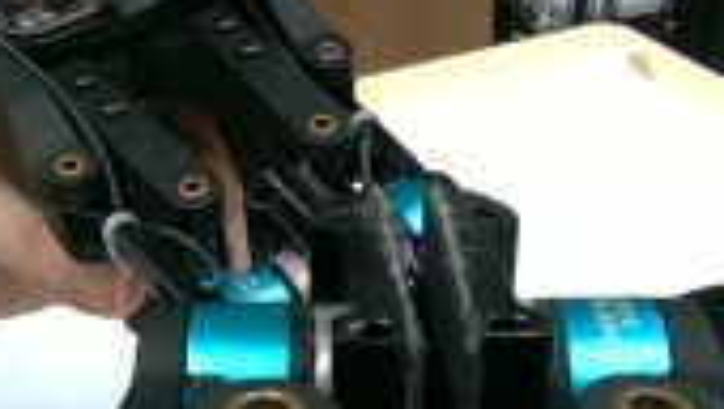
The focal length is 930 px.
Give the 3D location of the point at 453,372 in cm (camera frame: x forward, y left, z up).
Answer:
(9.0, -0.9, -1.6)

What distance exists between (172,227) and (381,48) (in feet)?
6.011

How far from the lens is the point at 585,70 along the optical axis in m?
0.654

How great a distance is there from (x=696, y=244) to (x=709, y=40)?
1.007 m

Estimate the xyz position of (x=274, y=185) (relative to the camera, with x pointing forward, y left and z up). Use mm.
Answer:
(176, 17, 3)

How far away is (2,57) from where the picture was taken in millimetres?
173

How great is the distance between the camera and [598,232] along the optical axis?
47.8 cm

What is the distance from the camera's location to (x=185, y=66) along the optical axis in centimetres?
19.1

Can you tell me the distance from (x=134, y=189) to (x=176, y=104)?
0.039 metres

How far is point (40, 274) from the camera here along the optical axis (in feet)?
0.634

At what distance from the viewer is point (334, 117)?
168mm

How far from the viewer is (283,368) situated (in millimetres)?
92

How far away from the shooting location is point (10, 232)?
0.638 ft

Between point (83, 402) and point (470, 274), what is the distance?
1.088 ft

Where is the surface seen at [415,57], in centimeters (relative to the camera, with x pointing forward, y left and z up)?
(198.5, -10.9, 30.0)

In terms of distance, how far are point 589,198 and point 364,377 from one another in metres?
0.439

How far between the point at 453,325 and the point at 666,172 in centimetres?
46.2

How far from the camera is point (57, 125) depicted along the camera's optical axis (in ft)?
0.543
